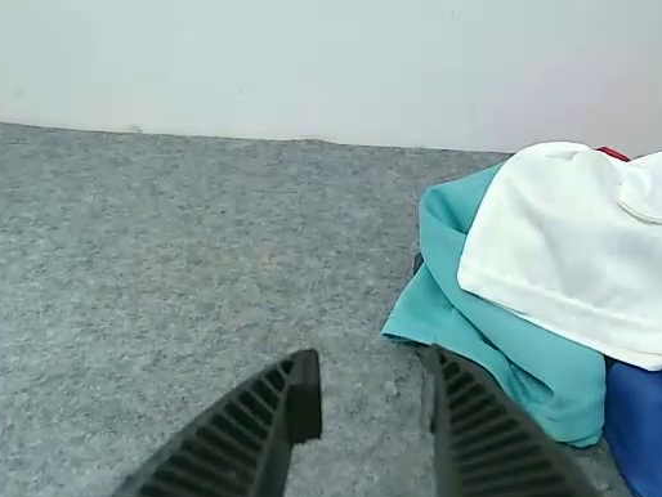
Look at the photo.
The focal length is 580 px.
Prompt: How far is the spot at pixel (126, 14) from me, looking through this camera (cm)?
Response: 54.8 cm.

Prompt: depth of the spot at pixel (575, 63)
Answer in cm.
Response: 53.2 cm.

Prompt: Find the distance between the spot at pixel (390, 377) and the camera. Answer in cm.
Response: 35.4 cm.

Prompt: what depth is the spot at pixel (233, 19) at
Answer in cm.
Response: 54.0 cm.

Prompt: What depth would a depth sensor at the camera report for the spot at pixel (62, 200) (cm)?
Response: 51.9 cm.

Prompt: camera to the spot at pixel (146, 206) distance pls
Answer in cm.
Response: 51.0 cm.

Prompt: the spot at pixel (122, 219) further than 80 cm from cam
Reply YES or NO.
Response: NO.

